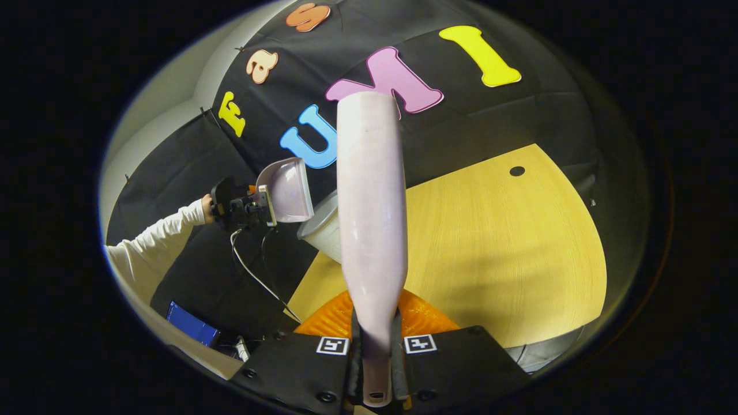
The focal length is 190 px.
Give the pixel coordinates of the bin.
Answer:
[323,230]

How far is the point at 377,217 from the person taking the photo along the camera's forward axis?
92 mm

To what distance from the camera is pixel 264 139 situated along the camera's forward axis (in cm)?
120.6

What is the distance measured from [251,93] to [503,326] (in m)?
1.79

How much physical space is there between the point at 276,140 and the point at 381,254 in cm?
146.2

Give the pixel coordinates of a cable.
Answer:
(262, 285)

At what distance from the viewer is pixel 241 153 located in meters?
1.41

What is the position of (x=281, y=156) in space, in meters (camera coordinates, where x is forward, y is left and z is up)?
(1.297, 0.717, 0.507)

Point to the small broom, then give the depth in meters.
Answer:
(372,219), 0.092 meters

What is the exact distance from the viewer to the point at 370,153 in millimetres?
92

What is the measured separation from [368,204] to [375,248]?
0.03m

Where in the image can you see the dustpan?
(288, 190)

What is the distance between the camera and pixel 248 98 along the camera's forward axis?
0.92 m

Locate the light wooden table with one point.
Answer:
(496, 248)

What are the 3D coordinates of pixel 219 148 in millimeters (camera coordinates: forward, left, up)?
(1213, 1444, 691)

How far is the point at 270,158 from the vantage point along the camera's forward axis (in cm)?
136.1

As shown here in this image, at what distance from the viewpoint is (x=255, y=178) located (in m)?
1.51

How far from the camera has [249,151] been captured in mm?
1362
